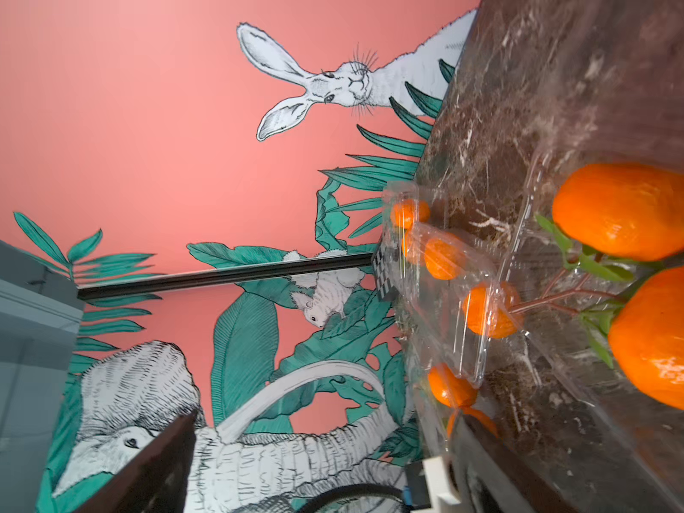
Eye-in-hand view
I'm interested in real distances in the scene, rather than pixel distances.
pixel (546, 148) distance from pixel (458, 84): 0.17 m
point-to-point distance pixel (546, 496)–pixel (445, 269): 0.31 m
pixel (508, 196)–pixel (61, 57) distance: 0.56 m
pixel (508, 196) depth value: 0.32 m
distance camera to pixel (546, 496): 0.06 m
farther item, pixel (546, 148) vs pixel (174, 306): pixel (174, 306)
